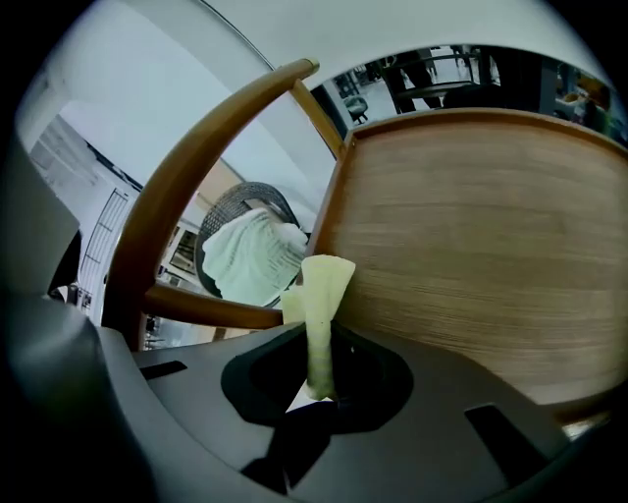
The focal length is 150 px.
What distance separates the narrow pale yellow cloth at x=320, y=305 from the camera?
A. 18.5 cm B. 10.0 cm

B. 10.0 cm

How much more depth does pixel x=288, y=178 have than the curved wooden rail at x=195, y=148?
A. 50.4 cm B. 99.7 cm C. 12.9 cm D. 25.5 cm

A. 50.4 cm

What depth would a depth sensor at the camera report for pixel x=388, y=215?
A. 5.7 cm B. 11.9 cm

B. 11.9 cm

Is pixel x=325, y=182 nearer to the point the photo was taken from than pixel x=379, y=221?
A. Yes B. No

B. No

Along the optical axis, what's the offset from pixel x=239, y=244 to pixel x=192, y=218?
A. 56.9 cm B. 32.5 cm

A. 56.9 cm

From the camera, how far is pixel x=200, y=150?
A. 6.3 cm B. 10.8 cm

A. 6.3 cm

